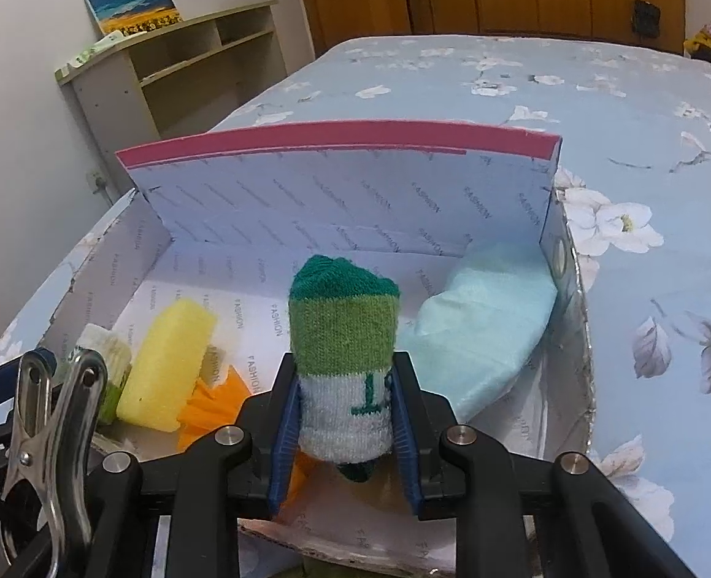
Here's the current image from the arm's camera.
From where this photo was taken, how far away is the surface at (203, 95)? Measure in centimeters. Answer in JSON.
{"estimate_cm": 169.6}
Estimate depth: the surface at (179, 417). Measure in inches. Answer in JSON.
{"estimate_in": 6.1}
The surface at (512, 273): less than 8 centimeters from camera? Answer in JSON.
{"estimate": false}
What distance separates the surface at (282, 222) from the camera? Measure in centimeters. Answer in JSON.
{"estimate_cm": 23.9}
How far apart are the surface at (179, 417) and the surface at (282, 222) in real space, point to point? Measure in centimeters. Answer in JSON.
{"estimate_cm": 13.8}
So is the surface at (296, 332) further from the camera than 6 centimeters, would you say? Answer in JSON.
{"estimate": true}
